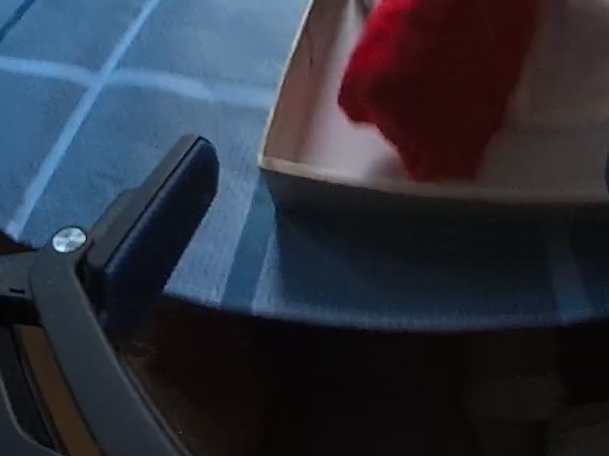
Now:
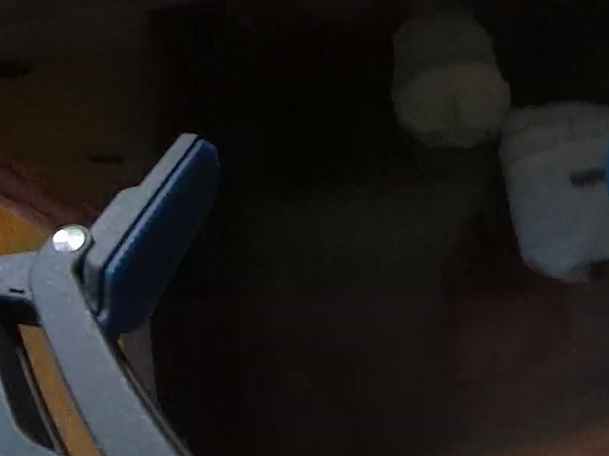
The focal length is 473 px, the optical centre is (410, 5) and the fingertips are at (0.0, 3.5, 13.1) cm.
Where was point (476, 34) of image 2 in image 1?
[544, 353]
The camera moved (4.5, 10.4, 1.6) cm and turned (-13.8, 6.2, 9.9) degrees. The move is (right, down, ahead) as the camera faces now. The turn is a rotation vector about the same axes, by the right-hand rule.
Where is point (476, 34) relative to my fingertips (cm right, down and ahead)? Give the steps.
Match in image 1: (544, 353)
Lens distortion: too large to triangulate
Depth ≈ 23.6 cm
Right of the camera = (x − centre x) × depth ÷ focal length = (476 − 410) × 23.6 ÷ 473 = 3.3 cm
Down from the camera = (y − centre y) × depth ÷ focal length = (34 − 5) × 23.6 ÷ 473 = 1.4 cm
Offset = (right, down, depth) − fingertips = (3.3, 1.4, 23.6) − (0.0, 3.5, 13.1) = (3.3, -2.1, 10.5) cm
Between the fingers? no
